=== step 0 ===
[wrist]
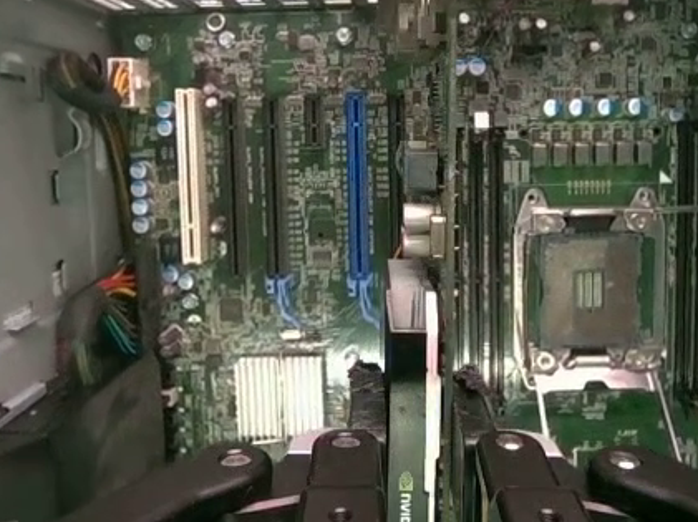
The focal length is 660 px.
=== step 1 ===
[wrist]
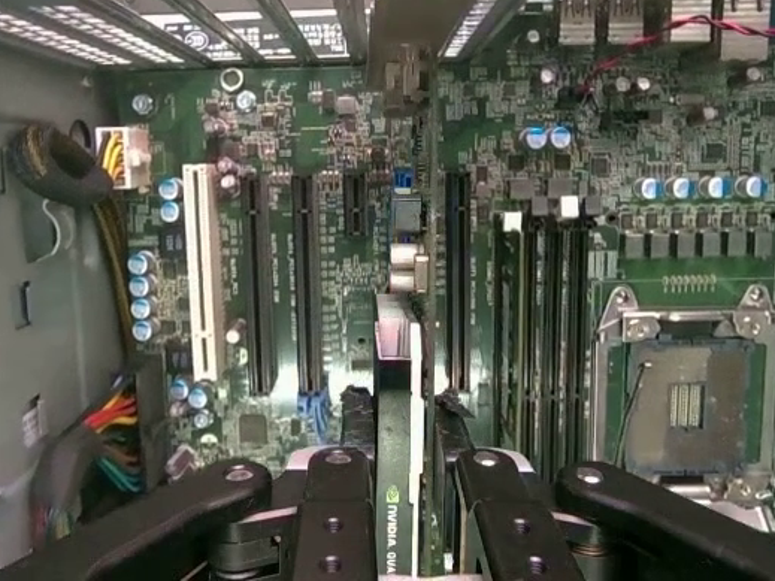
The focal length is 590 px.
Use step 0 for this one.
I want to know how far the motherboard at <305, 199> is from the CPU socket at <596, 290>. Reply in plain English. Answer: approx 15 cm
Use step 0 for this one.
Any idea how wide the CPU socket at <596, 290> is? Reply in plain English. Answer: Something like 8 cm.
